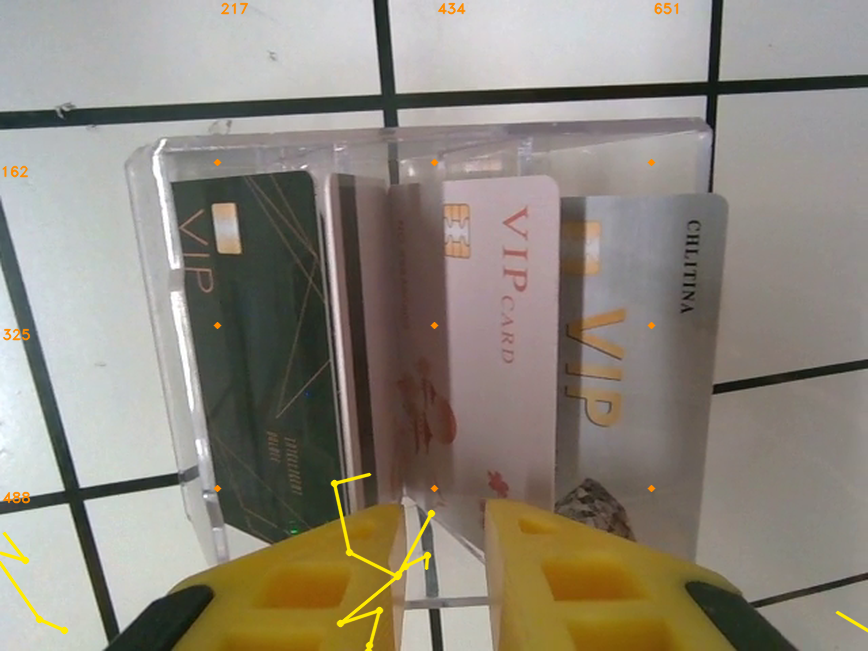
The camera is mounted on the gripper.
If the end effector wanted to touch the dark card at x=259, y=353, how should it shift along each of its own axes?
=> 4.0 cm left, 1.6 cm up, 3.3 cm forward
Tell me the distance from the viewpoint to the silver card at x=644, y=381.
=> 11.2 cm
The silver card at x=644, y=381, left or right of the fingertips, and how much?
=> 4.2 cm right
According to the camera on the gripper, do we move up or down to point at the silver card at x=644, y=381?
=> up
